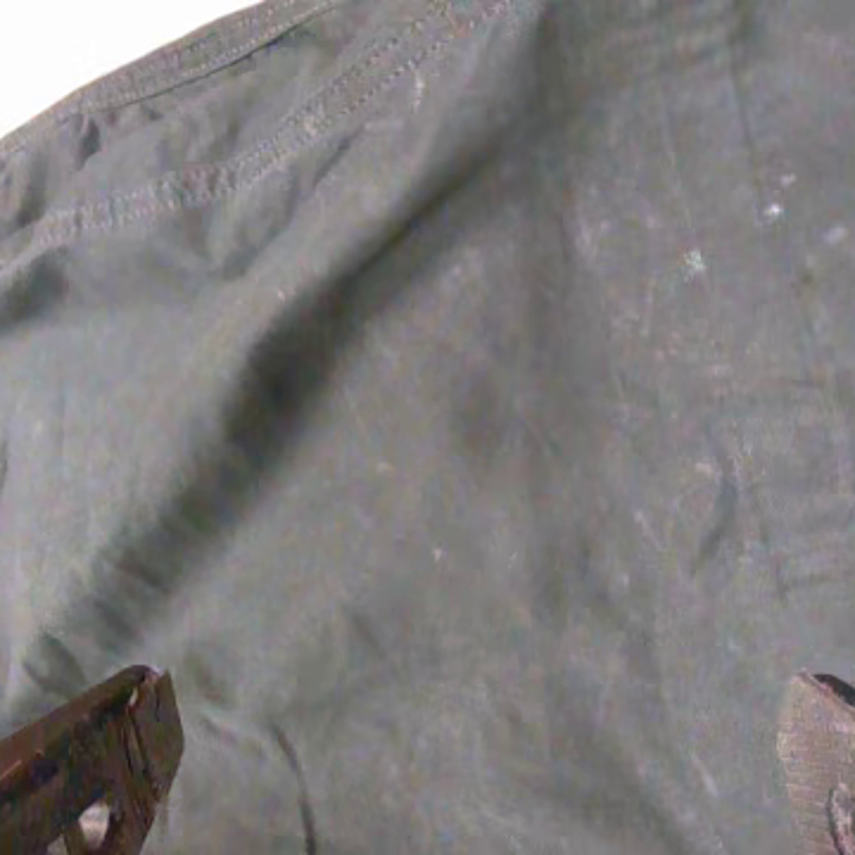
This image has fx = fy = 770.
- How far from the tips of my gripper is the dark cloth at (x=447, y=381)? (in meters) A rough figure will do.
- 0.14 meters
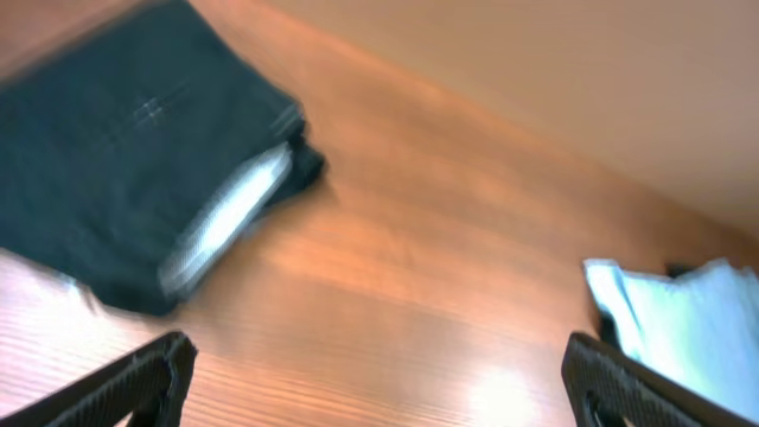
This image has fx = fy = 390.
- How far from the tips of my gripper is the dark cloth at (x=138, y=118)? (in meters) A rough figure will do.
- 0.35 meters
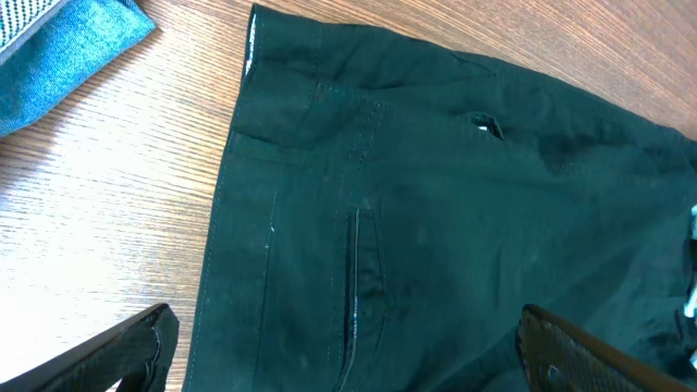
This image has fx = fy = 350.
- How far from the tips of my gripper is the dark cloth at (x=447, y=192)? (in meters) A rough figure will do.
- 0.17 meters
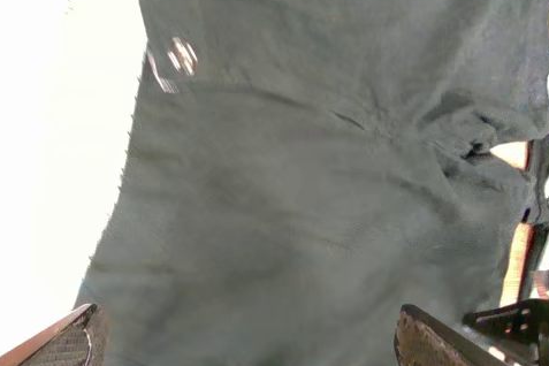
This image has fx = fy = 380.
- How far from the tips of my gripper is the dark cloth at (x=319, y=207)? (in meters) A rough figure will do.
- 0.21 meters
